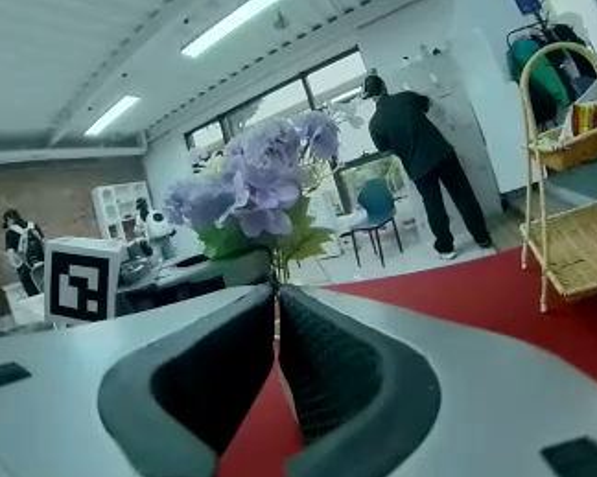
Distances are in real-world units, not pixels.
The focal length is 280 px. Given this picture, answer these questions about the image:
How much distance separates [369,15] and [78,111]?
383.3 cm

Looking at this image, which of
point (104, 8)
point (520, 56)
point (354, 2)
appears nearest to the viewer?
point (104, 8)

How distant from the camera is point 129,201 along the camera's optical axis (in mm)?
4152

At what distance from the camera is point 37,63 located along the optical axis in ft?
5.506

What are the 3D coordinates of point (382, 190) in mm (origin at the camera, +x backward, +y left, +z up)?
(-2690, -835, 448)

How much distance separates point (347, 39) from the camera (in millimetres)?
2915

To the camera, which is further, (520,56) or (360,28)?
(360,28)

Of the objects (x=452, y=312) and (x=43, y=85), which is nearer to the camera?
(x=452, y=312)

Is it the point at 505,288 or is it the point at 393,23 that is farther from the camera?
the point at 393,23

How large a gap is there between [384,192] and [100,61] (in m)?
3.295

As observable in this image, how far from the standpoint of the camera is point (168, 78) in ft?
9.749

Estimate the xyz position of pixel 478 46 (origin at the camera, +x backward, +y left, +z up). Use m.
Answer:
(-2.065, -1.866, 1.765)

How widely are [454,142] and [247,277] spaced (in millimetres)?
2850

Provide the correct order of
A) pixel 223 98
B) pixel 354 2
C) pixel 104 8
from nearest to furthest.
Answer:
1. pixel 104 8
2. pixel 354 2
3. pixel 223 98

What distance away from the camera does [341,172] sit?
3.652 meters

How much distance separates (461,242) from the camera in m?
2.413

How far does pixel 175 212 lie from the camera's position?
0.229 m

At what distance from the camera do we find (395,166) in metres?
3.340

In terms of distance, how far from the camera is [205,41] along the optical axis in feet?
6.340

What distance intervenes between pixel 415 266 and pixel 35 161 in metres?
5.168

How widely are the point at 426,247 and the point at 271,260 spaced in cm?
265.2

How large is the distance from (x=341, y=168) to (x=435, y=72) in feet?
5.515

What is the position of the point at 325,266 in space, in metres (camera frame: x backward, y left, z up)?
(-3.159, -0.293, -0.308)
